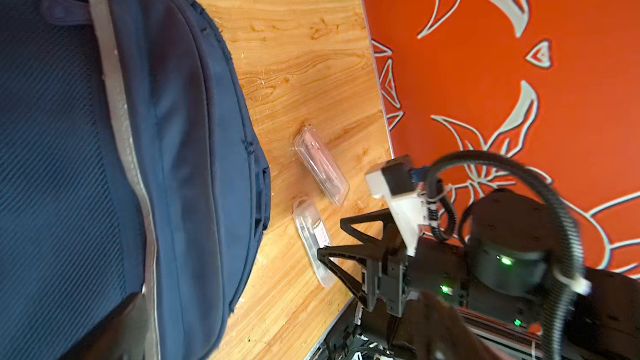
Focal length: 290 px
the large navy blue fabric backpack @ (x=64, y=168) offset left or right of the gripper (millimetres; positive means right) ... -125
the large navy blue fabric backpack forward separation from fingertips along the approach axis (millimetres) ... 87
